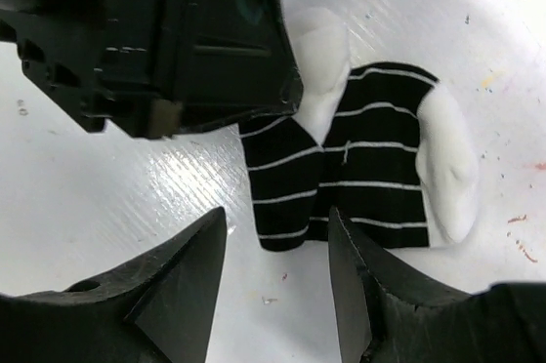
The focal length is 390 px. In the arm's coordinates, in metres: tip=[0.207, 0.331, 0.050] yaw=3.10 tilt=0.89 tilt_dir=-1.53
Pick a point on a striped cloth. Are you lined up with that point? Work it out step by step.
Striped cloth: pixel (362, 174)
Where the gripper would land if it went straight down: (283, 213)
Offset right in the image ≈ 0.035 m
Offset up in the image ≈ 0.017 m
Image right, in the arm's axes = (cos(yaw), sin(yaw)) = (cos(3.10), sin(3.10)) = (-0.999, 0.042)
Image up, in the arm's axes = (-sin(yaw), cos(yaw)) = (-0.042, -0.999)
Move = offset right × image right + offset up × image up = 0.035 × (-0.999, 0.042) + 0.017 × (-0.042, -0.999) = (-0.036, -0.016) m
Target = tip + move = (0.207, 0.331) + (-0.036, -0.016) = (0.171, 0.315) m
Length of the move = √((-0.036)² + (-0.016)²) = 0.039 m
Lined up (within 0.02 m)? 0.039 ≥ 0.02, so no
